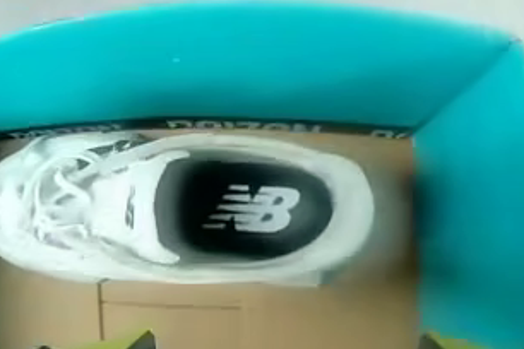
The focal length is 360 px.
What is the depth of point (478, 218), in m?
0.19
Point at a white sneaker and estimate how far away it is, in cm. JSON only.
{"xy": [88, 202], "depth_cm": 16.1}
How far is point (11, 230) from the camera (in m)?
0.18
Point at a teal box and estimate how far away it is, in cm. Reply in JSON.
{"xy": [449, 82], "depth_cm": 18.6}
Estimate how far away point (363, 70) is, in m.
0.18
